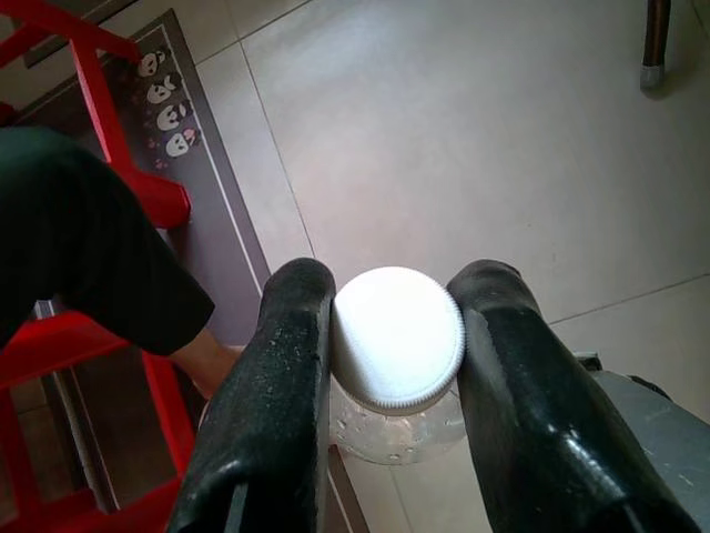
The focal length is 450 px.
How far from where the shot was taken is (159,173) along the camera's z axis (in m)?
0.810

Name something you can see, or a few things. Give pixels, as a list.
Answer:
- clear plastic bottle (397, 339)

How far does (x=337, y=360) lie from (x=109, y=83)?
0.947 metres

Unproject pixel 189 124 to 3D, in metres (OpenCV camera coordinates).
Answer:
(-0.301, -0.245, 0.793)

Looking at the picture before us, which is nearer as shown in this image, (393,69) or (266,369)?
(266,369)

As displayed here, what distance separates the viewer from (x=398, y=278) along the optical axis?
92 millimetres

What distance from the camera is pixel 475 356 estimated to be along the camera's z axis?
77 mm

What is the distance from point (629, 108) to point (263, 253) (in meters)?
0.568

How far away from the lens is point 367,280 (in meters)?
0.093

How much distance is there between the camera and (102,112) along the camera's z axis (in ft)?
2.332

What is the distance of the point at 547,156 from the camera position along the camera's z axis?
0.611m

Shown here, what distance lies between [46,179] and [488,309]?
1.284 ft

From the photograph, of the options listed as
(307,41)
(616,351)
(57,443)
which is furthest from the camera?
(57,443)

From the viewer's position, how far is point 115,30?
0.825 m

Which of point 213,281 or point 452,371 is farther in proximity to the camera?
point 213,281

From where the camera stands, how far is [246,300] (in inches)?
30.24

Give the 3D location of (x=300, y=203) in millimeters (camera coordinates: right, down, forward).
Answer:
(-94, -96, 712)

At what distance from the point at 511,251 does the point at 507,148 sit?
0.142 m
